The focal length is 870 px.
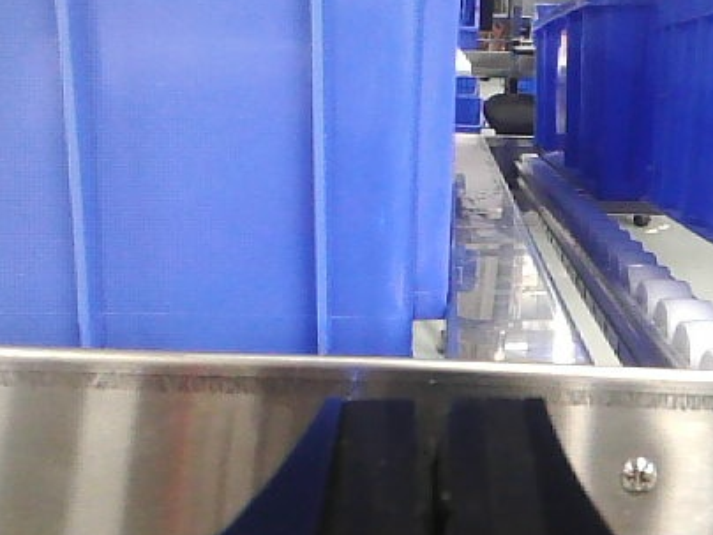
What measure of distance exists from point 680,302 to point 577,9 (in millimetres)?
418

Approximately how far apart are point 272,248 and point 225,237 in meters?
0.01

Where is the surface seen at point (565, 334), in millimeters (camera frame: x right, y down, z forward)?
(74, 24, 307)

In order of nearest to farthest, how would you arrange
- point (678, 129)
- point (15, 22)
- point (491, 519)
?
point (491, 519), point (15, 22), point (678, 129)

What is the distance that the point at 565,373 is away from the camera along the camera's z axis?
23.9 centimetres

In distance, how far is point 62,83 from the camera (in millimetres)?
232

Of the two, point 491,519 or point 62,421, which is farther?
point 62,421

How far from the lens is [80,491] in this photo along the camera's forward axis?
0.26m

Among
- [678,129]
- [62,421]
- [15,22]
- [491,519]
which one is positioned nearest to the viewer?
[491,519]

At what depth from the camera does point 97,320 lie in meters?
0.25

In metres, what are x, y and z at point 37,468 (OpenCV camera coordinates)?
(-0.091, 0.057, 0.262)

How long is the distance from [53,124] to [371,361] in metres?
0.11

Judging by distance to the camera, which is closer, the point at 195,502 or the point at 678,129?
the point at 195,502

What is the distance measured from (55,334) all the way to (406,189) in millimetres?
106

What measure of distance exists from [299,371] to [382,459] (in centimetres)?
15.5

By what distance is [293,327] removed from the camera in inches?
9.74

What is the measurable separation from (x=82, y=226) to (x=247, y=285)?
46 mm

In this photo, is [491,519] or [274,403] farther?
[274,403]

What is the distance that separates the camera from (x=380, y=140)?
239 millimetres

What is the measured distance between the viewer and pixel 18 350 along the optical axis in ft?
0.80

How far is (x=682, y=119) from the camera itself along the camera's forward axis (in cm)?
58.4

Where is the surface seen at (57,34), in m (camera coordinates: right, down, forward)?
(-0.078, -0.061, 0.231)

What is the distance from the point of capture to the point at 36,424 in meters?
0.27
